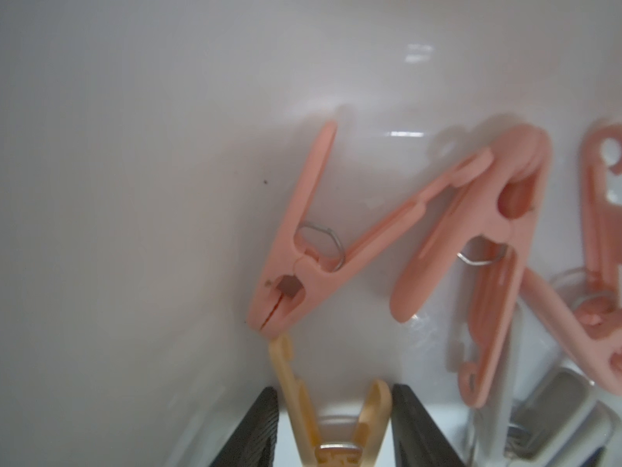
Tell me how to nudge the arm so it's aiming right at the pink clothespin at pixel (598, 331). Answer in inches. Reply in plain English.
Answer: Approximately 3.1 inches to the right and 1.2 inches up.
